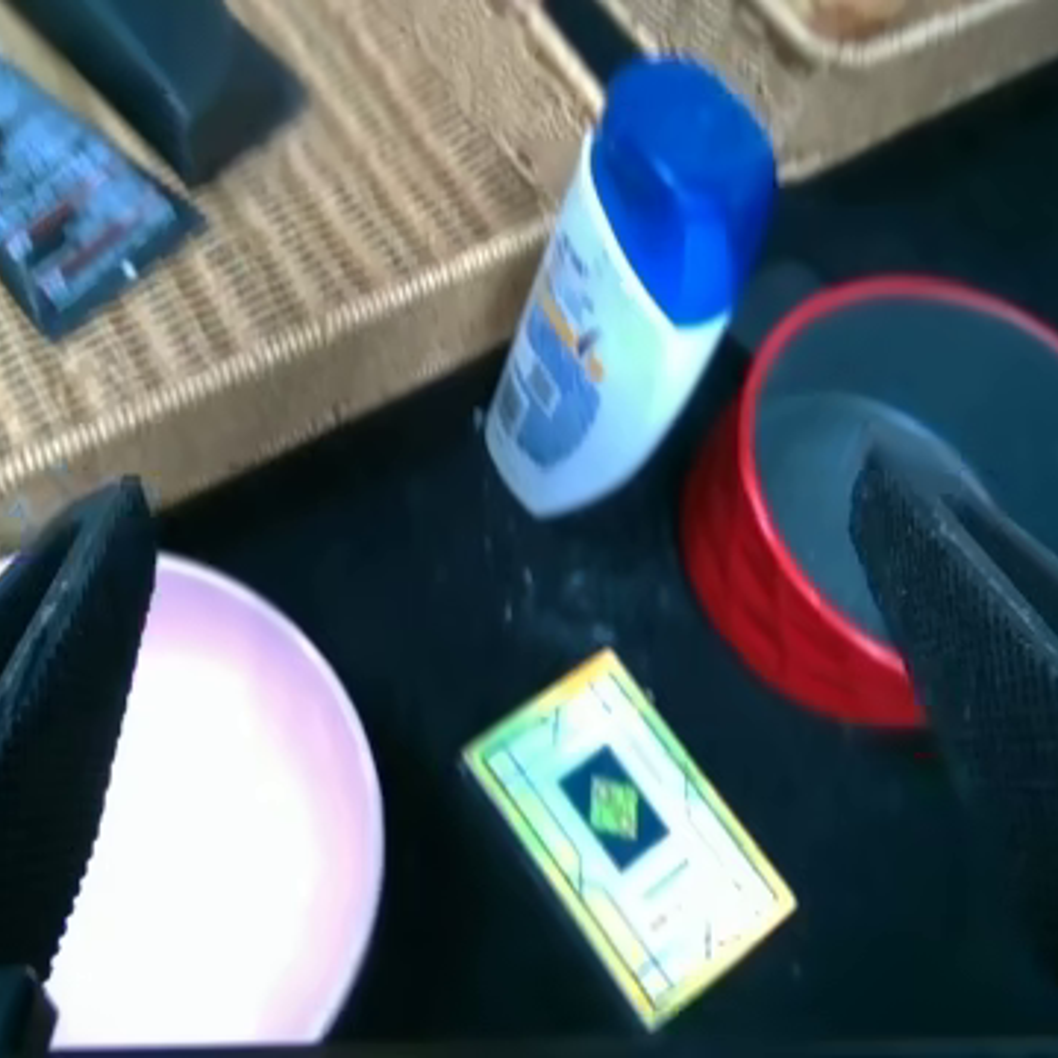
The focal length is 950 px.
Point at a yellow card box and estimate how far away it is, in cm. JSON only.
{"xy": [668, 886], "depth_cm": 29.0}
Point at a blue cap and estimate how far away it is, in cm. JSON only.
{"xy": [683, 163], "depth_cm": 20.5}
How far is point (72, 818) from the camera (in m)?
0.094
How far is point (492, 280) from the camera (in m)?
0.324
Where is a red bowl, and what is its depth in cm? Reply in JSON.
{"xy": [812, 648], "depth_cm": 29.4}
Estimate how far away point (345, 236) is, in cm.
38.0
